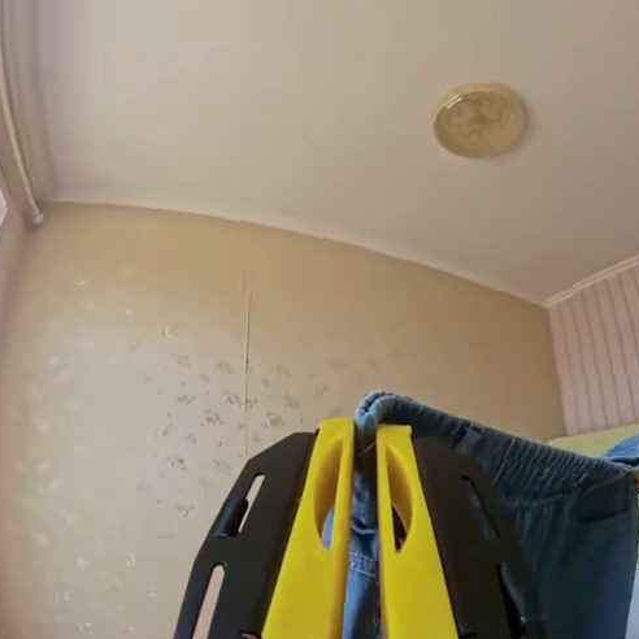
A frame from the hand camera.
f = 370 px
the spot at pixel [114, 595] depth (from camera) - 116.8 centimetres
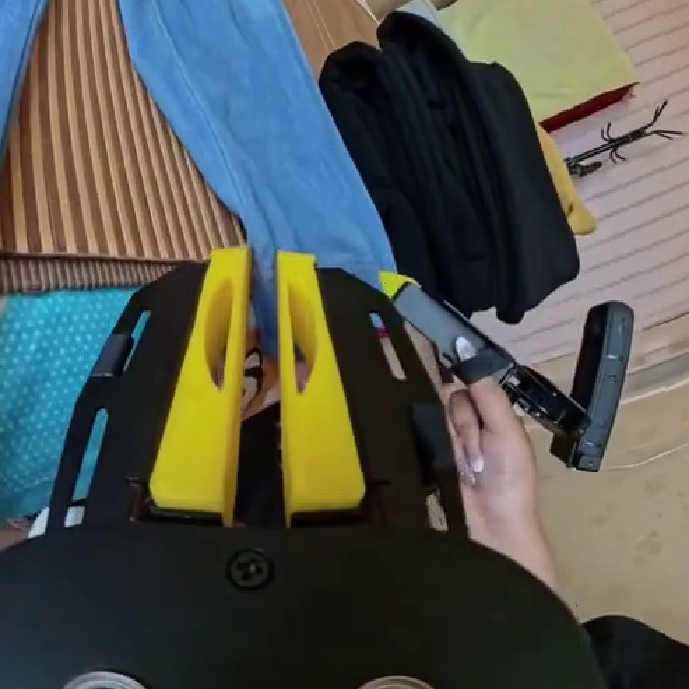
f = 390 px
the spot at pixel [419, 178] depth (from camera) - 35.7 centimetres
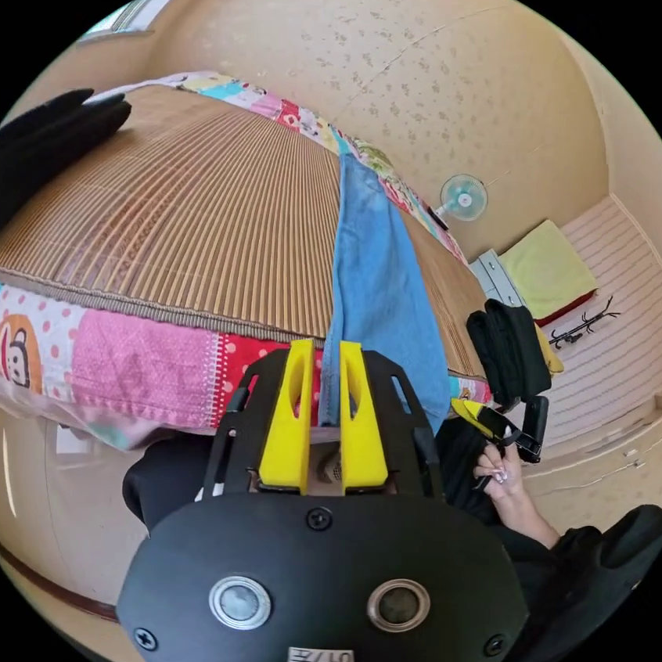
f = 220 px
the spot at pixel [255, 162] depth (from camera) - 33.3 centimetres
